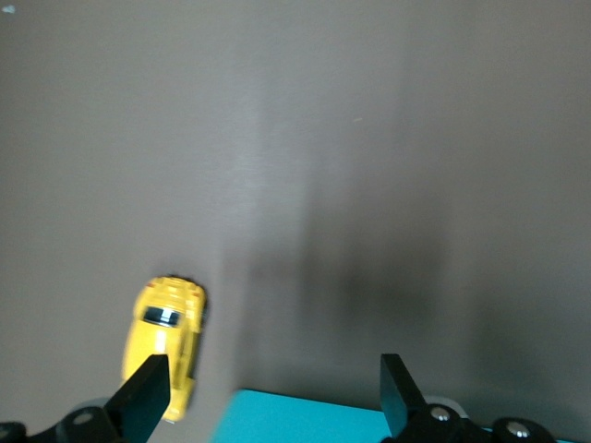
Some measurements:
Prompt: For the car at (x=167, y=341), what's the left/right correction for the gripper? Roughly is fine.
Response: It comes to 8 centimetres to the left.

